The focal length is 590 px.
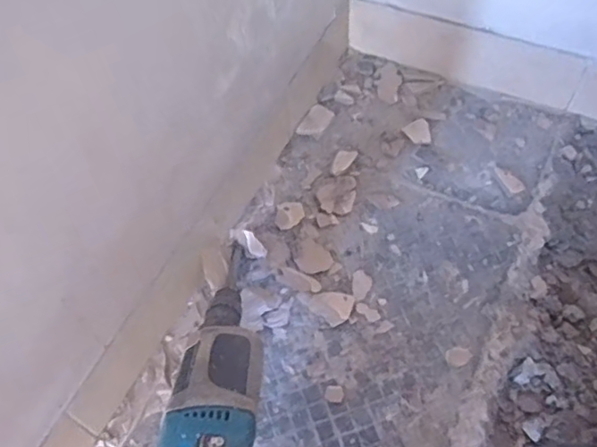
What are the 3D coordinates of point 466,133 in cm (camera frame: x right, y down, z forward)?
(25.4, -13.6, 89.1)

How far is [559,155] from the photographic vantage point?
87.0 cm

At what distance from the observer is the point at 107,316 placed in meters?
0.589

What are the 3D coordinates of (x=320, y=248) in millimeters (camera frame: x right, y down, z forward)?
(30, 33, 793)

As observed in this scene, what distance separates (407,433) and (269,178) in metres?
0.402

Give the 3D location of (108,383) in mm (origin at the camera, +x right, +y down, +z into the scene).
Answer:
(-220, 184, 672)

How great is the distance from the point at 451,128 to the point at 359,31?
0.215 m

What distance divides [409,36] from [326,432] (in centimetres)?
60.2

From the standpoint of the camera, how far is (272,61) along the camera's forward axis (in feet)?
2.413

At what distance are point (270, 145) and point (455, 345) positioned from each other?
0.371 meters

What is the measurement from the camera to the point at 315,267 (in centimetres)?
78.0

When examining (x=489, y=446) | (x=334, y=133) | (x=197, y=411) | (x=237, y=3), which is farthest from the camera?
(x=334, y=133)

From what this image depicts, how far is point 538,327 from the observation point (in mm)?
729

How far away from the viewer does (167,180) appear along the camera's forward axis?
2.015 ft

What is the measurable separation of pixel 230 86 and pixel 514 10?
430 mm

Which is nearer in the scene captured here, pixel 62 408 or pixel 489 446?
pixel 62 408

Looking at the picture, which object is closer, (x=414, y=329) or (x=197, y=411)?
(x=197, y=411)

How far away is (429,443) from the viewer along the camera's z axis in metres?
0.652

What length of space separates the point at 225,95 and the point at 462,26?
409mm

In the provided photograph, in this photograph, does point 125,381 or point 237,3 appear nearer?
point 237,3

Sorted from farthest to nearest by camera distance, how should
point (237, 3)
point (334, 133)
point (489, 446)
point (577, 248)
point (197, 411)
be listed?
point (334, 133)
point (577, 248)
point (489, 446)
point (237, 3)
point (197, 411)

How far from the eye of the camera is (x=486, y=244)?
0.791 metres

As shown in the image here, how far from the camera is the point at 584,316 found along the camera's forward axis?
74.7 centimetres
